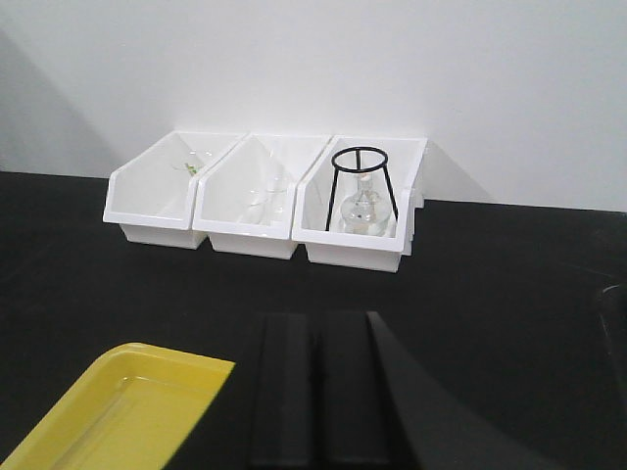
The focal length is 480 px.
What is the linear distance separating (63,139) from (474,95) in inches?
31.82

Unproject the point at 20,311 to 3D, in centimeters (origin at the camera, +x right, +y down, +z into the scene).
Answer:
(-40.3, 12.8, 67.5)

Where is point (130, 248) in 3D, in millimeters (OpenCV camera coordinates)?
(-293, 47, 785)

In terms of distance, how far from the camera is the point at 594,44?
634 millimetres

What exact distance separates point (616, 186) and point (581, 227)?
0.270 feet

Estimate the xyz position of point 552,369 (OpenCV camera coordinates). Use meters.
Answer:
(0.247, 0.156, 0.505)

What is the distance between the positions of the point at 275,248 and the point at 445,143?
12.37 inches

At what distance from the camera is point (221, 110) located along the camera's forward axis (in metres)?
0.858

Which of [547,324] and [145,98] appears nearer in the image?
[547,324]

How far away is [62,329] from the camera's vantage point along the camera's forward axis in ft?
2.081

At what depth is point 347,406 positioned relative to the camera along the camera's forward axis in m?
0.083

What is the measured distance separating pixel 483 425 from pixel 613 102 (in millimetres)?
728

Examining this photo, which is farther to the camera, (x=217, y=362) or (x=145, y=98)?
(x=145, y=98)

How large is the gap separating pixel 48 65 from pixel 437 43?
713 millimetres

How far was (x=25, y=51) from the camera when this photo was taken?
3.013 feet

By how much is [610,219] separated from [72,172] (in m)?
1.017

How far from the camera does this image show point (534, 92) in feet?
2.253

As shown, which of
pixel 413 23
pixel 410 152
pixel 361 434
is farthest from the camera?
pixel 410 152

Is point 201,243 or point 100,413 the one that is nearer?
point 100,413

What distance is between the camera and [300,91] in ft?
2.605

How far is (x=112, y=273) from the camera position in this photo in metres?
0.732

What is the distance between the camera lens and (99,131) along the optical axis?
969 millimetres

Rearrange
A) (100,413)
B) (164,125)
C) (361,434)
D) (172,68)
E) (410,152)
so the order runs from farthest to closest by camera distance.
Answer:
(164,125) > (172,68) > (410,152) > (100,413) > (361,434)
